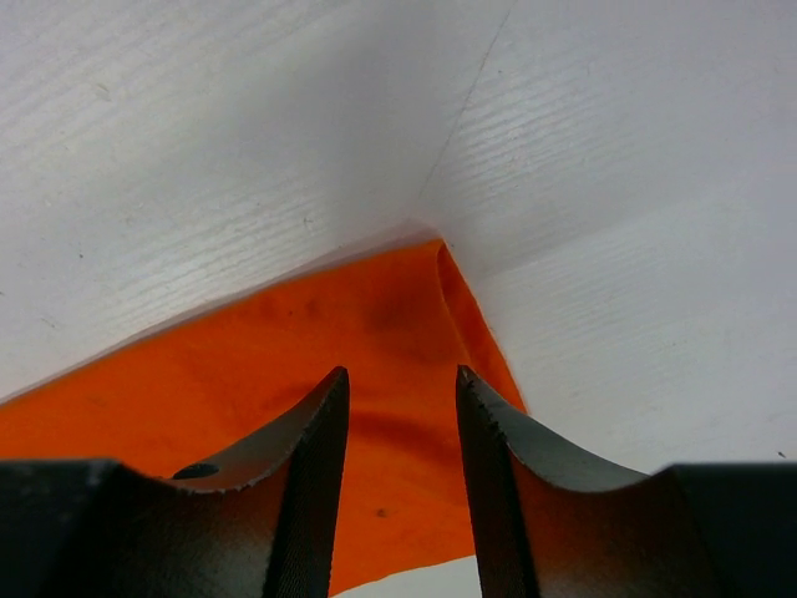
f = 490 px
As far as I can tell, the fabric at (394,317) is 17.5 cm from the camera.
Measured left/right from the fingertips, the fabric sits 0.4 cm left.
